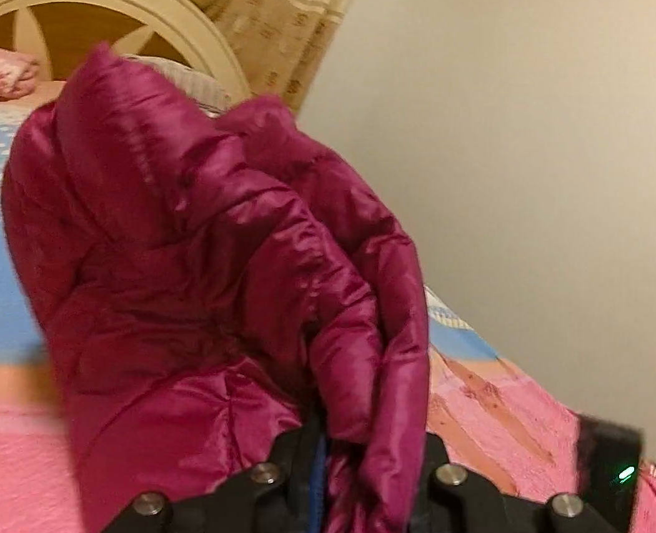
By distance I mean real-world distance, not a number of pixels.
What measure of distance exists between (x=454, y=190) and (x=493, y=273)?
353 mm

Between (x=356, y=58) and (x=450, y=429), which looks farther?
(x=356, y=58)

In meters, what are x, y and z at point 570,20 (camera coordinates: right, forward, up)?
(0.795, 0.923, 0.878)

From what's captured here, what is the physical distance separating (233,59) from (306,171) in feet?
5.31

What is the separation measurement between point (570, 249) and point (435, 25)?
1.14 m

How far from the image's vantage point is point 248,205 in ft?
0.39

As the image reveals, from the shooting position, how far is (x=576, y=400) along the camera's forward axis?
98.0 cm

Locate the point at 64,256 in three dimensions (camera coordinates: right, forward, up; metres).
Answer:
(-0.117, 0.141, 0.007)

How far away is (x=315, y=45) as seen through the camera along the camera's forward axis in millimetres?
1590

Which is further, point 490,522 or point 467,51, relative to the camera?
point 467,51

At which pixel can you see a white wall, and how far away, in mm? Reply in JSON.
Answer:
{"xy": [588, 127], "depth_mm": 935}

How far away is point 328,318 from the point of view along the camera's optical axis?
11.3cm

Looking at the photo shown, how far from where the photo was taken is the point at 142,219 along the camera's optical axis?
127mm

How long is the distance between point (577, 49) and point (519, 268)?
2.625 feet

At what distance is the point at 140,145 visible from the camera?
0.398 ft

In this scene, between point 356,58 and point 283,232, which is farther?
point 356,58

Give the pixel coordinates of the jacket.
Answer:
[219, 265]

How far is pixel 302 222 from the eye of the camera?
121 mm

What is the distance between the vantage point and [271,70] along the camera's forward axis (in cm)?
157.2
